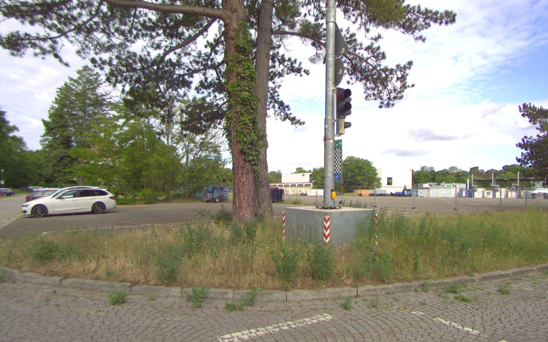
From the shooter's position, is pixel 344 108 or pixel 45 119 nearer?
pixel 344 108

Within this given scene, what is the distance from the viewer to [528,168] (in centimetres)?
3430

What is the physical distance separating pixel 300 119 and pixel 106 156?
1981 cm

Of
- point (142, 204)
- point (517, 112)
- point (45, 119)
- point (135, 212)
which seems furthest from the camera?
point (45, 119)

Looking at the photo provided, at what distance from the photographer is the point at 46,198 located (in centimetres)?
1794

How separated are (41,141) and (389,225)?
88.1m

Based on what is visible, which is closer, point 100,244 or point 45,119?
point 100,244

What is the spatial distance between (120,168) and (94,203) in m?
8.06

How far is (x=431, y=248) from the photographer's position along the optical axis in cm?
658

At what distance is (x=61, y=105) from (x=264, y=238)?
3458 inches

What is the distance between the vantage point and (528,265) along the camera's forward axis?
703cm

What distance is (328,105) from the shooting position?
7.35 m

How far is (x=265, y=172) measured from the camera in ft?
36.3

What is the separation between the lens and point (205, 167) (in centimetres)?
3221

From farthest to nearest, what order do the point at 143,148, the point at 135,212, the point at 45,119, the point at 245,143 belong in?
the point at 45,119, the point at 143,148, the point at 135,212, the point at 245,143

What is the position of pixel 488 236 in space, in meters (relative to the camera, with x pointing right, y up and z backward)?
(4.61, -1.35, -7.44)

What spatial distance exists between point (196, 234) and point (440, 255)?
4.38 meters

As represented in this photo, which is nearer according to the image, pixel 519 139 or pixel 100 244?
pixel 100 244

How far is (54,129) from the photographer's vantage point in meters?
77.7

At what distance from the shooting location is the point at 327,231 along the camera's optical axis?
6.49 metres

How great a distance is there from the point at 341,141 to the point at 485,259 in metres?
3.63

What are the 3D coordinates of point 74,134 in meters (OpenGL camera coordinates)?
(-45.29, 7.89, -77.28)

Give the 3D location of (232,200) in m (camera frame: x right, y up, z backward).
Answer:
(-1.15, -0.81, -9.59)
